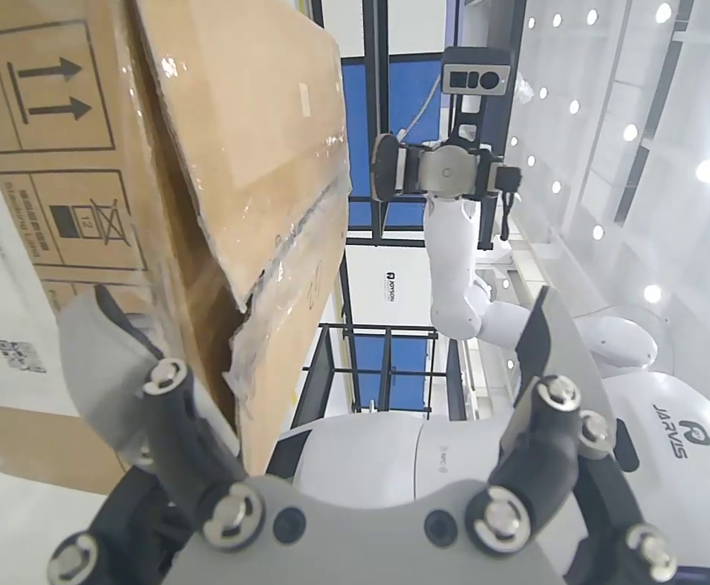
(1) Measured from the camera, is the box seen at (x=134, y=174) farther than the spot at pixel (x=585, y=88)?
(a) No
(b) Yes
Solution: a
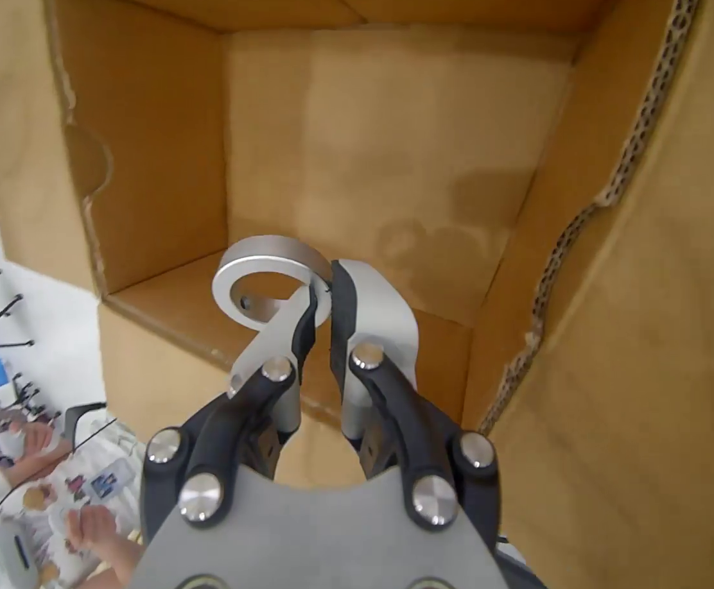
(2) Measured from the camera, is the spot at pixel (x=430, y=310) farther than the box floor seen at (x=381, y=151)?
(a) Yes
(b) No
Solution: a
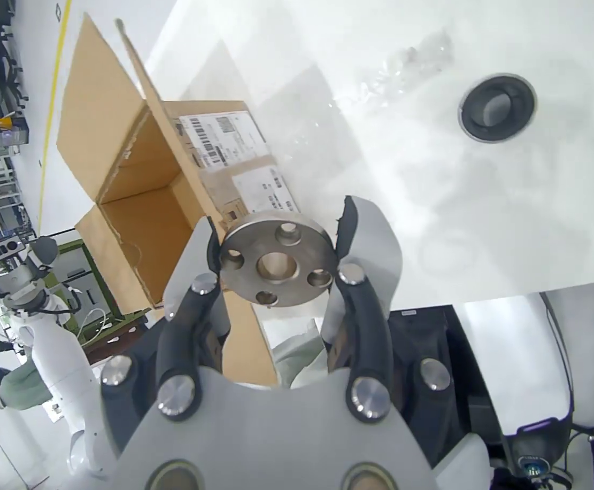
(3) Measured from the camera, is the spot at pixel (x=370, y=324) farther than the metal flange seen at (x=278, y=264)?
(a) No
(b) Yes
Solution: a
